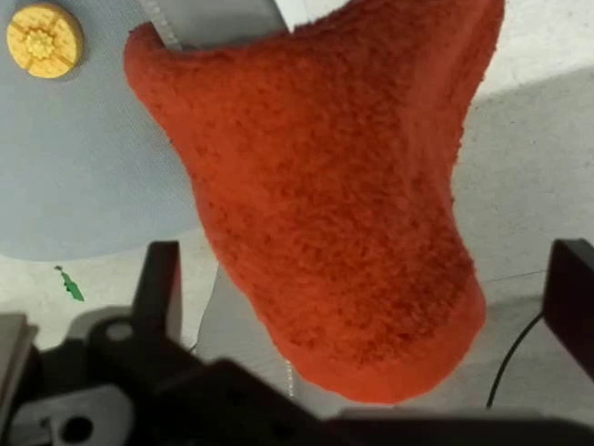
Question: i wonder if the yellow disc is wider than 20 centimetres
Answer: no

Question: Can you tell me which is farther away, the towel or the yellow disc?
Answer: yellow disc

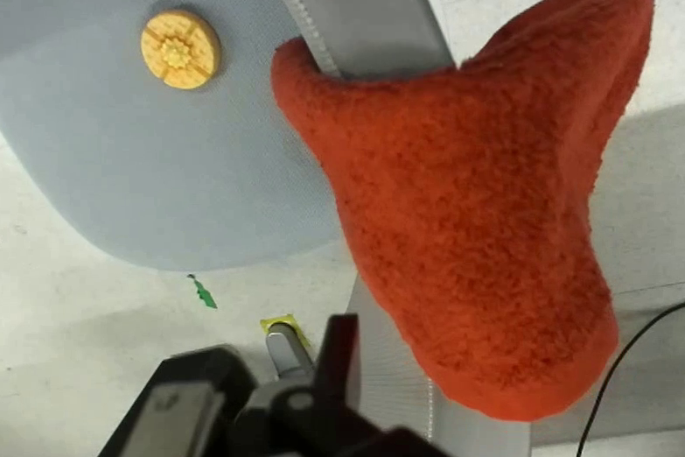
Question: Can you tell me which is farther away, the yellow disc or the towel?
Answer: yellow disc

